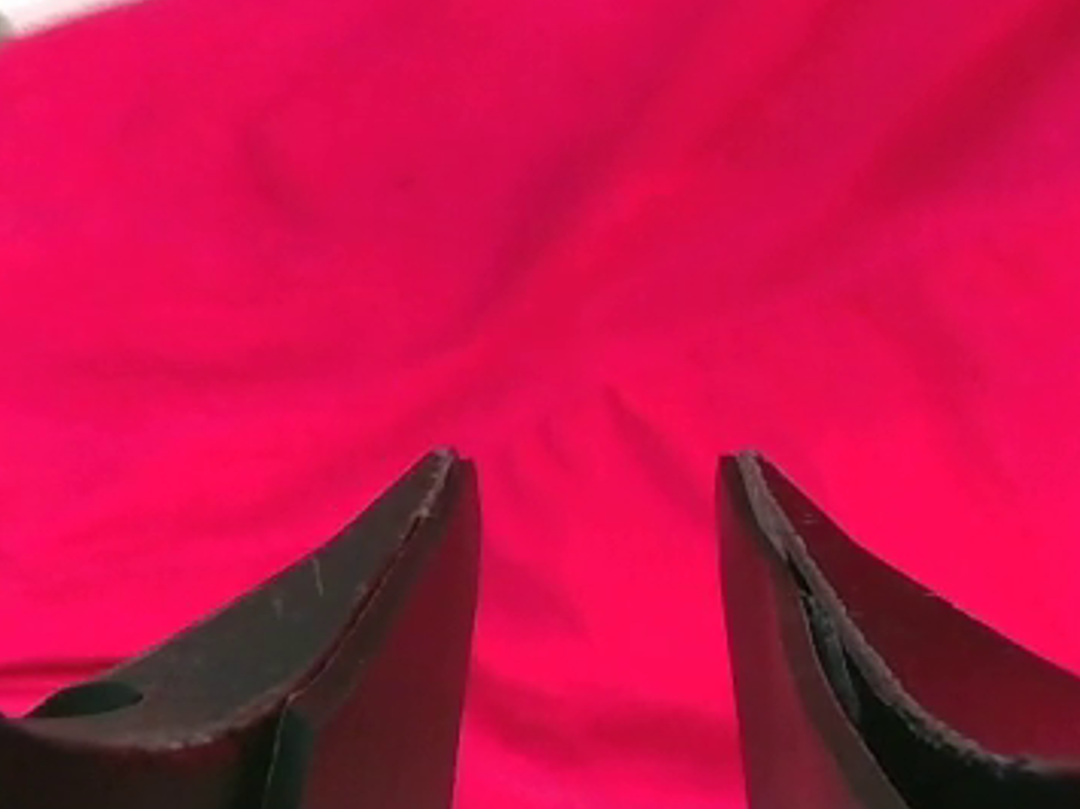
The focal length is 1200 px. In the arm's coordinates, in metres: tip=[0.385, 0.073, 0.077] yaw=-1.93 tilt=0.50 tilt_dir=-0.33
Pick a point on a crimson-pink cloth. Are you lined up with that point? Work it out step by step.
Crimson-pink cloth: pixel (1002, 162)
Spot straight below the gripper: (603, 298)
Error right in the image ~ 0.066 m
Error up in the image ~ 0.025 m
Image right, in the arm's axes = (cos(yaw), sin(yaw)) = (cos(-1.93), sin(-1.93)) = (-0.352, -0.936)
Image up, in the arm's axes = (-sin(yaw), cos(yaw)) = (0.936, -0.352)
Move = error right * image right + error up * image up = 0.066 * (-0.352, -0.936) + 0.025 * (0.936, -0.352) = (0.000, -0.071) m
New position = tip + move = (0.385, 0.073) + (0.000, -0.071) = (0.385, 0.002) m
Length of the move = sqrt(0.000**2 + (-0.071)**2) = 0.071 m
Lined up (within 0.02 m)? 0.071 >= 0.02, so no
